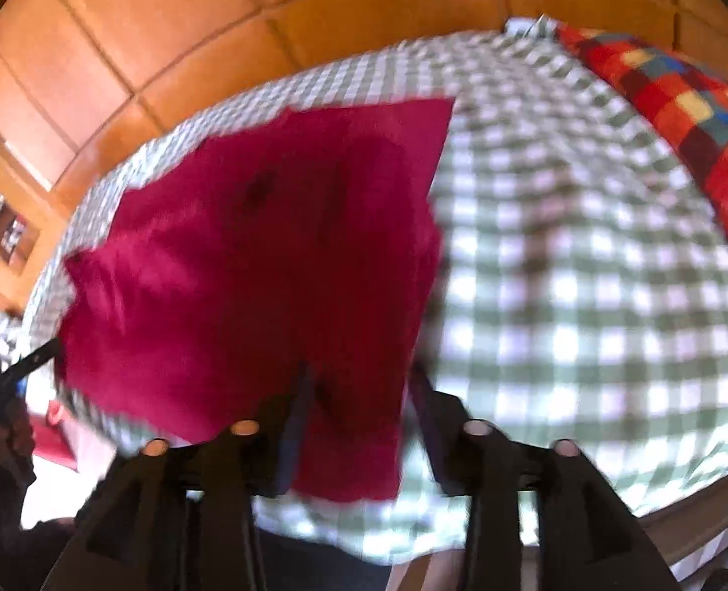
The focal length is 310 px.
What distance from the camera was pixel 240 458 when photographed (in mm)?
66

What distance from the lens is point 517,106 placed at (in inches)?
8.54

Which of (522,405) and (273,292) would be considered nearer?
(522,405)

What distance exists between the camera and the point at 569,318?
4.92 inches

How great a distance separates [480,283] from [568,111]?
213 mm

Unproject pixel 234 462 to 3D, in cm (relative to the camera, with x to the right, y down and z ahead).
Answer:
(-3.2, 4.2, 6.4)

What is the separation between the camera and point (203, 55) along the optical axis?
408 mm

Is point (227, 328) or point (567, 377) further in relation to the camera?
point (227, 328)

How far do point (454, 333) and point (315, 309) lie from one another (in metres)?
0.073

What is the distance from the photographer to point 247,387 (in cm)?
15.6

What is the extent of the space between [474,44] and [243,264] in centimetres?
40.8

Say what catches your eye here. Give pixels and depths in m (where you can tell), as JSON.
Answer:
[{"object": "multicoloured checked cloth", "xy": [686, 126]}, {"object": "green-and-white checked table cover", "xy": [587, 261], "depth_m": 0.130}, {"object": "dark red cloth", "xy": [262, 261]}]

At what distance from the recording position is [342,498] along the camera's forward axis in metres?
0.126

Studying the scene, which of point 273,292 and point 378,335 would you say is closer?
point 378,335

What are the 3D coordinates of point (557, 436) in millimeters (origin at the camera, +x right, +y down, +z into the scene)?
(87, 64, 109)

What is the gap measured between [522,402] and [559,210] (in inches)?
4.48

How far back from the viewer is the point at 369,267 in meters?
0.164

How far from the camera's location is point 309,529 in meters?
0.128
